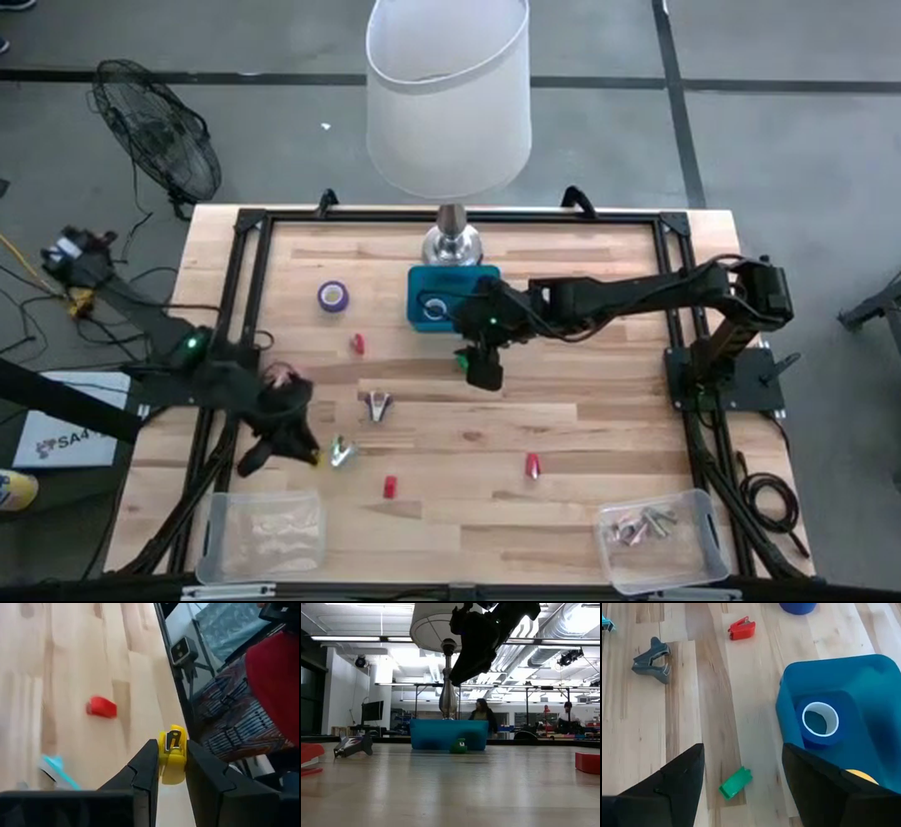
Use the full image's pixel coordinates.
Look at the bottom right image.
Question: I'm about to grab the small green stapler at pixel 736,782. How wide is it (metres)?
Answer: 0.019 metres.

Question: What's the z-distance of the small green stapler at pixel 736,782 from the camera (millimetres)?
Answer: 221 millimetres.

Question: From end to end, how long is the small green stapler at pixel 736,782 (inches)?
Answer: 1.6 inches.

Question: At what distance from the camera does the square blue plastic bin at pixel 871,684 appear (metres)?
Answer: 0.247 metres.

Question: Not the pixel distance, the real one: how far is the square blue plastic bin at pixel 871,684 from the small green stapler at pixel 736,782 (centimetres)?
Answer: 20.2 centimetres.

